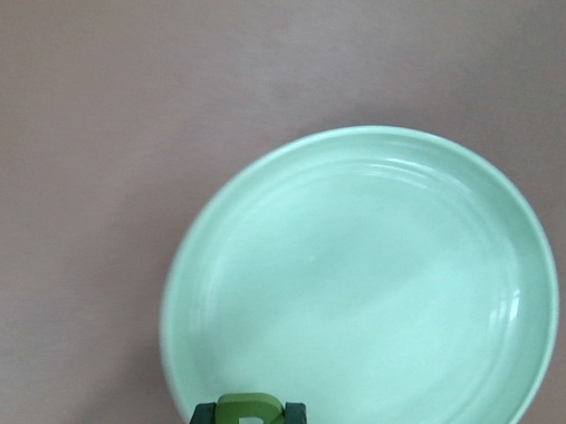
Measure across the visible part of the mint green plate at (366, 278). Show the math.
True span ~ 19.1 cm
Opposite edges: (184, 239), (551, 349)
Span in the image = sqrt((551 - 184)**2 + (349 - 239)**2) = 383 px
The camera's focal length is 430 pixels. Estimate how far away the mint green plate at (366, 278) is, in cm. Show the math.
Depth = focal length * true span / span in the image = 430 * 19.1 / 383 = 21.4 cm
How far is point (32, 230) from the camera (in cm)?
21.8
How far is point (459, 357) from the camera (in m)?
0.241
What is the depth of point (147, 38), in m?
0.202
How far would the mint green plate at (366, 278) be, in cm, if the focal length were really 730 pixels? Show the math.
Depth = focal length * true span / span in the image = 730 * 19.1 / 383 = 36.4 cm
